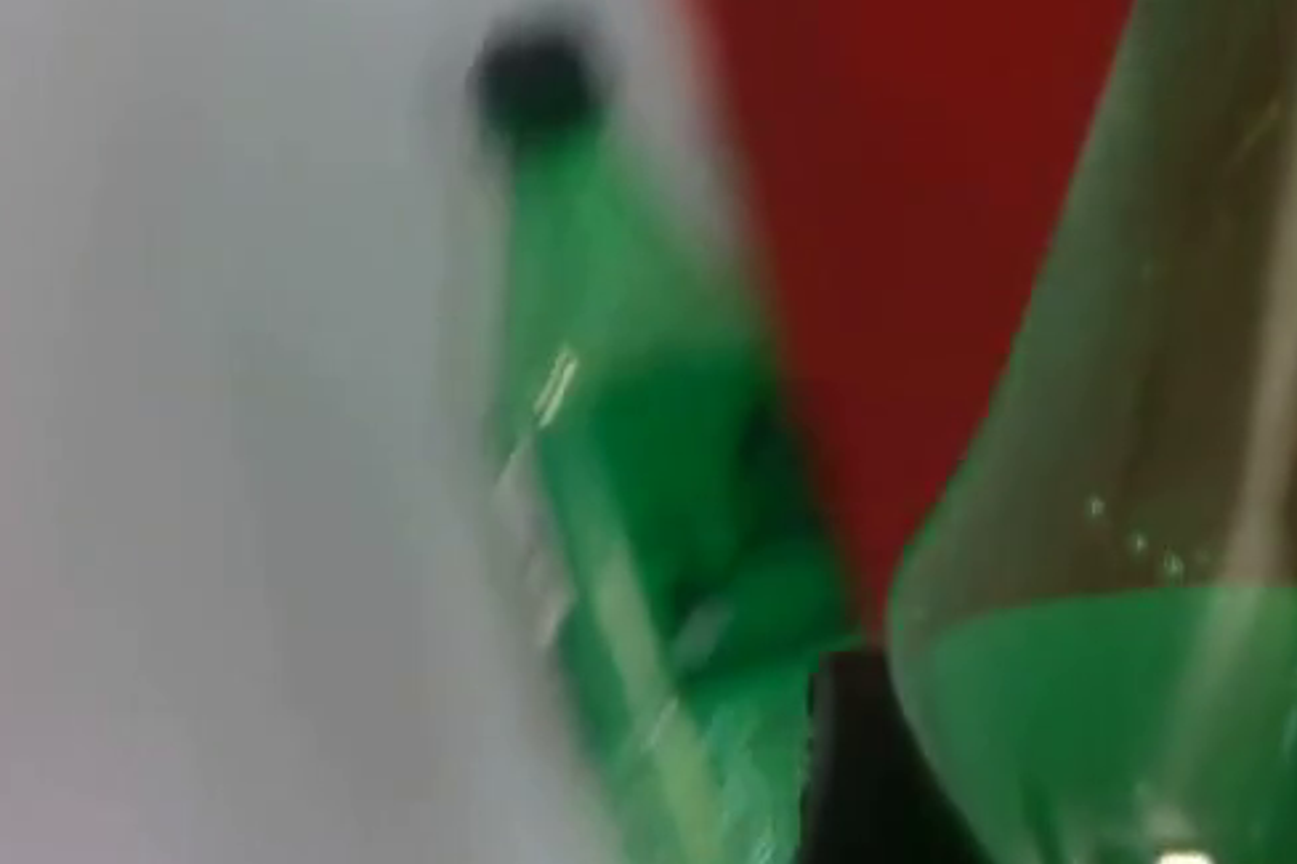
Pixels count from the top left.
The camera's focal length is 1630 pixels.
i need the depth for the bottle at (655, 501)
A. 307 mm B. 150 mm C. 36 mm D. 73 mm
A. 307 mm
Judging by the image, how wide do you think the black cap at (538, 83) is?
26 mm.
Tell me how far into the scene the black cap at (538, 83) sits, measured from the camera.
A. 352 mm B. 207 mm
A. 352 mm
